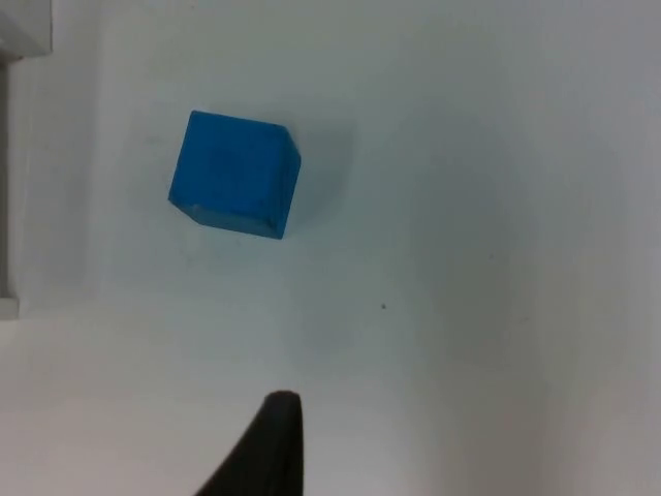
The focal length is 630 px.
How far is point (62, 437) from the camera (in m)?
0.35
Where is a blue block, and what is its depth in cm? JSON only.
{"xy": [240, 164], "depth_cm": 31.2}
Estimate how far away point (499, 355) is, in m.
0.33
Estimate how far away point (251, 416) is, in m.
0.34
